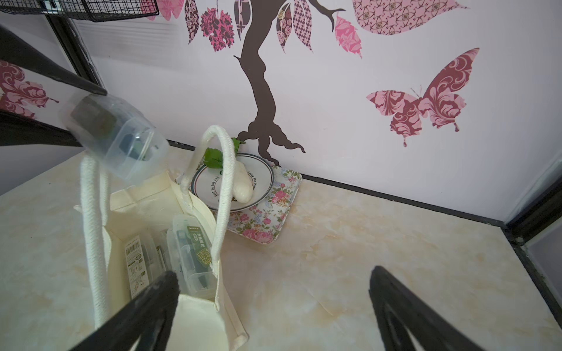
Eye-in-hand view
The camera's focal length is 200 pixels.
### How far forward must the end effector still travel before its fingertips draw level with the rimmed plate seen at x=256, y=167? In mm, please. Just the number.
415

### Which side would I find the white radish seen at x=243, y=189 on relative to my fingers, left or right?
left

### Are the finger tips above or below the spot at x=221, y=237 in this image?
below

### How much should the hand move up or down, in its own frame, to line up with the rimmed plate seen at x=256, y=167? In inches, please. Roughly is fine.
down by 6

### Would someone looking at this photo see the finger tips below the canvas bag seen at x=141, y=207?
yes

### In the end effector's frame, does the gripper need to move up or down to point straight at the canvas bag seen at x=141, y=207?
down

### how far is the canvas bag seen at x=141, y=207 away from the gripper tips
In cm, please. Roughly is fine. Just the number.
32

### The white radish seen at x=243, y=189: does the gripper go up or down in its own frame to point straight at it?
down

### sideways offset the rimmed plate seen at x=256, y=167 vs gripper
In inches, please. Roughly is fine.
left by 2

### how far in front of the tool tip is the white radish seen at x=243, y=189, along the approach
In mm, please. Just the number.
310

